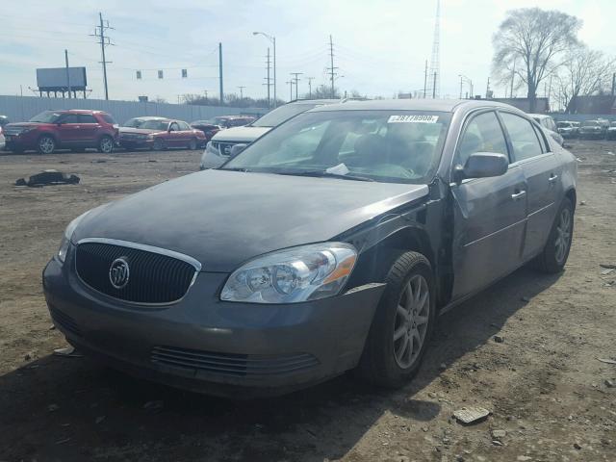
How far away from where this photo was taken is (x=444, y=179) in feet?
12.8

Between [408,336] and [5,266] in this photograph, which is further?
[5,266]

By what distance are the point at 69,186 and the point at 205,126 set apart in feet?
73.5

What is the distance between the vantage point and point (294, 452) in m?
2.76

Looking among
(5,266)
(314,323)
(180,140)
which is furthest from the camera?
(180,140)

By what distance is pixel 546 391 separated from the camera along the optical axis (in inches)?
136

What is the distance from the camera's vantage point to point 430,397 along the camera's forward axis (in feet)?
11.0

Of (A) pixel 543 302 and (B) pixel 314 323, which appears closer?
(B) pixel 314 323

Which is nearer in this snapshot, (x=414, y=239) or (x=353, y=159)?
(x=414, y=239)

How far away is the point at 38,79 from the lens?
65688 millimetres

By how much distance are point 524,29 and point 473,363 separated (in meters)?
77.8

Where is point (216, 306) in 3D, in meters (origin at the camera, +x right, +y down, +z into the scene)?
(-0.42, 0.34, 2.73)

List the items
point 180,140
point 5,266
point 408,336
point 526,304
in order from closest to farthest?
point 408,336 < point 526,304 < point 5,266 < point 180,140

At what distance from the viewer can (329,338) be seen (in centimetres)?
285

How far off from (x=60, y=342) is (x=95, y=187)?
9448mm

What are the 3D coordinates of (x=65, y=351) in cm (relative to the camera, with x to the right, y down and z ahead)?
(-156, 78, 388)

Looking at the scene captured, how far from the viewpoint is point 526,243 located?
16.5 ft

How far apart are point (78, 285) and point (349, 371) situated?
1528mm

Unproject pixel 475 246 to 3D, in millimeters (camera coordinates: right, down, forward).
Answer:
(1151, 109, 4121)

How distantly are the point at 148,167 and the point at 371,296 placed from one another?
16.3 m

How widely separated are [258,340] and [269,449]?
1.75 ft

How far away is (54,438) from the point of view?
9.38ft

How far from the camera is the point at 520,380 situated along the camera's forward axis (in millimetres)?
3590
